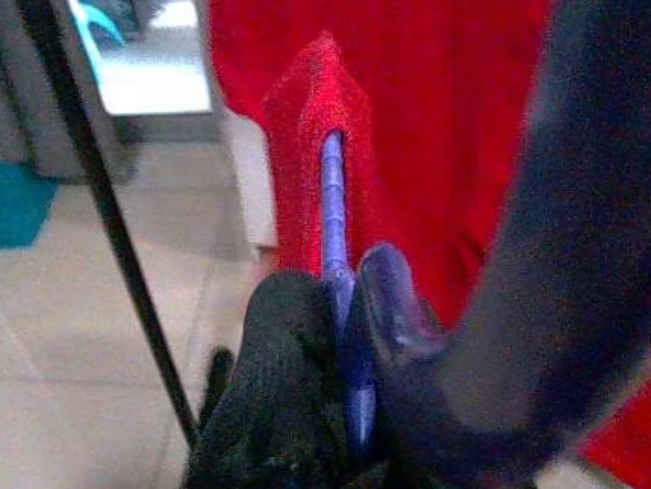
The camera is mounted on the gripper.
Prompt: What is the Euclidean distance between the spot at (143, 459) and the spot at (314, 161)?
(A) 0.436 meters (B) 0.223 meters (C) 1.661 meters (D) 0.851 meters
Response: (D)

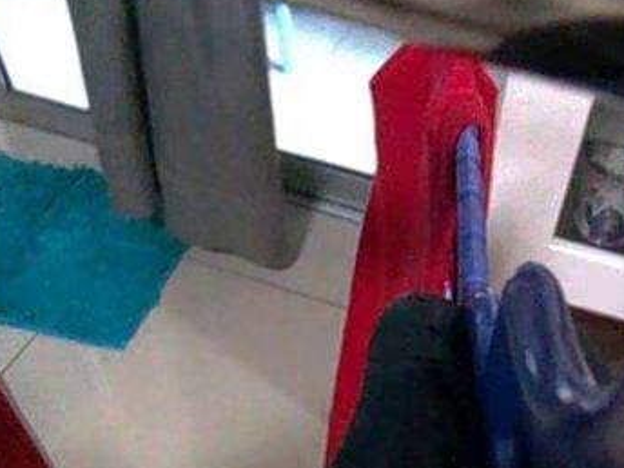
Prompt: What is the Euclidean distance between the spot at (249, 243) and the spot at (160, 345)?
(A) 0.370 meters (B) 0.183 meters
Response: (B)

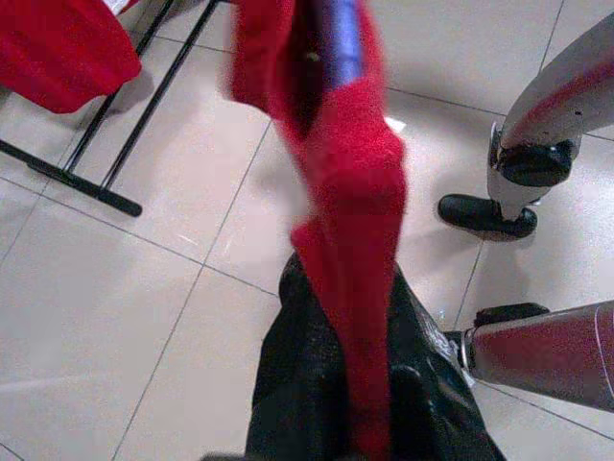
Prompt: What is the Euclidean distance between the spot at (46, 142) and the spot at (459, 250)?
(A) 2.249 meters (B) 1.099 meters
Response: (B)

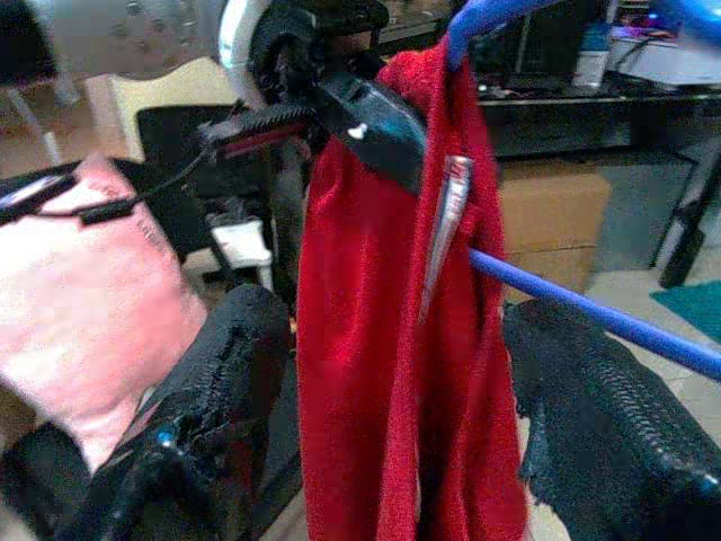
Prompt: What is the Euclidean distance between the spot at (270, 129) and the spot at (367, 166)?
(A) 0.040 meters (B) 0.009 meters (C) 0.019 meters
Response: (A)

